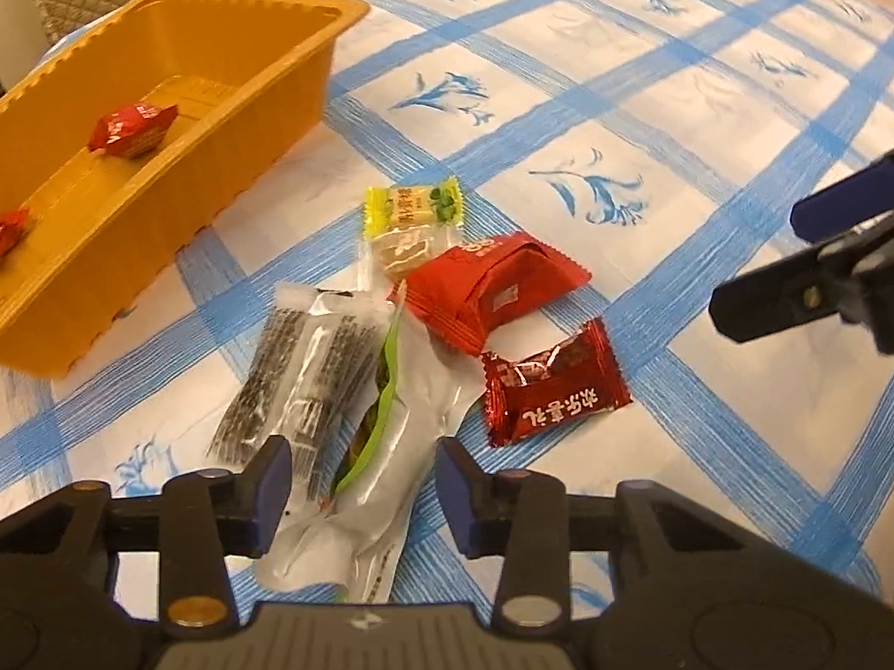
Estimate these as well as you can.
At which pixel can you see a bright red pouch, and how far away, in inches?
(x=490, y=289), 8.1 in
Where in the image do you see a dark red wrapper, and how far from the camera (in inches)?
(x=555, y=383), 7.4 in
